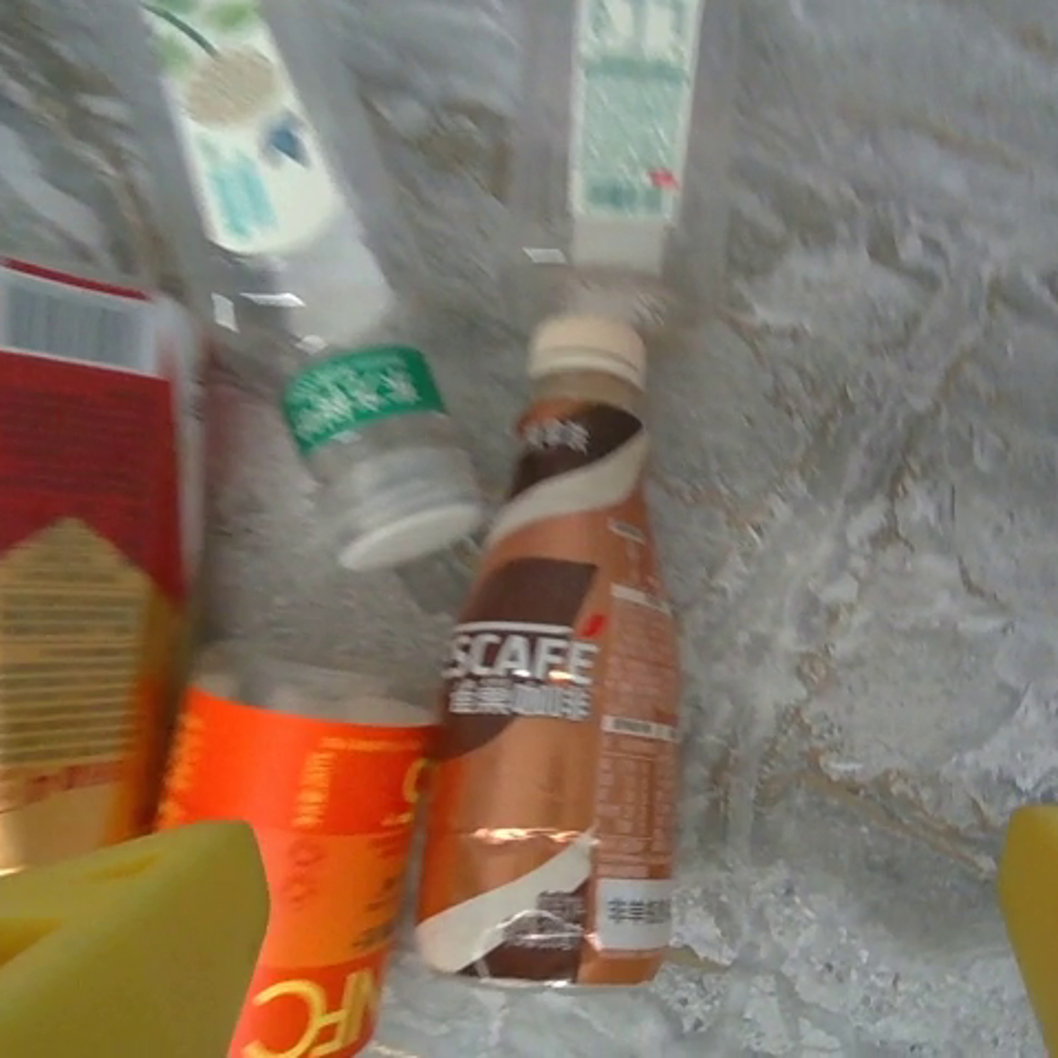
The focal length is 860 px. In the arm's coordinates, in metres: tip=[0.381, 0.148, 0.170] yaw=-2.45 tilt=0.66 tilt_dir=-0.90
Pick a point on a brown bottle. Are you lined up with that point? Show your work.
Brown bottle: pixel (554, 728)
Going straight down, the gripper lands at: (623, 790)
Offset right in the image: about -0.015 m
Offset up in the image: about 0.014 m
Image right, in the arm's axes = (cos(yaw), sin(yaw)) = (cos(-2.45), sin(-2.45)) = (-0.770, -0.638)
Image up, in the arm's axes = (-sin(yaw), cos(yaw)) = (0.638, -0.770)
Move = offset right * image right + offset up * image up = -0.015 * (-0.770, -0.638) + 0.014 * (0.638, -0.770) = (0.020, -0.001) m
New position = tip + move = (0.381, 0.148) + (0.020, -0.001) = (0.401, 0.147) m
Length of the move = sqrt(0.020^2 + (-0.001)^2) = 0.02002 m
Lined up (within 0.02 m)? 0.02002 >= 0.02, so no
